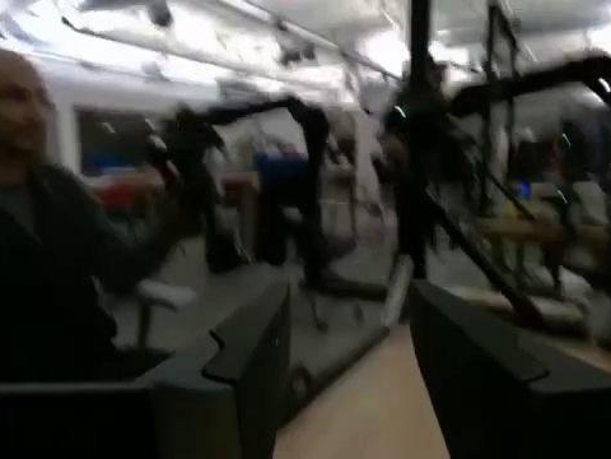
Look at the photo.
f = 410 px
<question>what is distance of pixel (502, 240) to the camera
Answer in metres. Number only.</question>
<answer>1.91</answer>
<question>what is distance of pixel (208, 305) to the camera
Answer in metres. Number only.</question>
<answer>3.31</answer>
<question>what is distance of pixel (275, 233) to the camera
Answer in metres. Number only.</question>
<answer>2.82</answer>
